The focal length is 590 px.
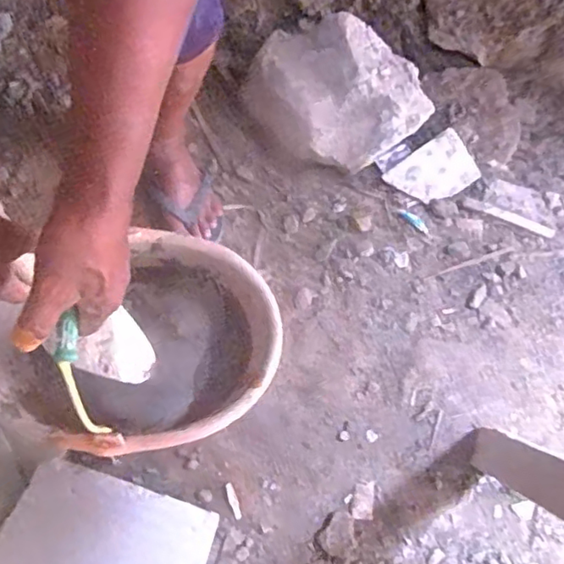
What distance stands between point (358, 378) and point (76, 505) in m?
0.456

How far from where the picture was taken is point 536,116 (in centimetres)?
109.9

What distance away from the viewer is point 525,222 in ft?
3.538

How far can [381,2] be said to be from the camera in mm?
1089

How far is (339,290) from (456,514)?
380 millimetres

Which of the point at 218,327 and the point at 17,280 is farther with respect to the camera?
the point at 218,327

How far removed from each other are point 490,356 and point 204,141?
2.030 ft

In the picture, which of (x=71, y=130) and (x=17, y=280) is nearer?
(x=17, y=280)

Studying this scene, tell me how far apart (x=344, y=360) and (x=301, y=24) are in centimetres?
62.0

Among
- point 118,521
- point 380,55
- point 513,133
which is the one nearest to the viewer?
point 118,521

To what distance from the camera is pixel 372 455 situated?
2.959ft

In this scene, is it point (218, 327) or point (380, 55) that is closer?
point (218, 327)

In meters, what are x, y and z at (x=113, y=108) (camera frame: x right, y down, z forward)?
(-0.096, -0.098, 0.334)

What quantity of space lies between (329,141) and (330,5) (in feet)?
0.943

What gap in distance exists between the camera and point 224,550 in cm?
82.6

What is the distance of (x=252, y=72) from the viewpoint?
1118 millimetres

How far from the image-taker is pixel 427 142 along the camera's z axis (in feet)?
3.497

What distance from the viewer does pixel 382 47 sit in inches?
39.85

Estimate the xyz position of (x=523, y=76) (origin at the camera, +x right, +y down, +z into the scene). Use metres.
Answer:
(0.417, -0.357, 1.085)

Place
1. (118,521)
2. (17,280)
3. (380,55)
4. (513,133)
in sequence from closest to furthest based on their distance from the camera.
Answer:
1. (17,280)
2. (118,521)
3. (380,55)
4. (513,133)

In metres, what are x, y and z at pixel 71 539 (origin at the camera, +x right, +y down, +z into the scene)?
(-0.266, 0.324, 0.720)

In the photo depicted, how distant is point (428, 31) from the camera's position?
3.589 feet

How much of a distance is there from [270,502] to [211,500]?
8.6 centimetres
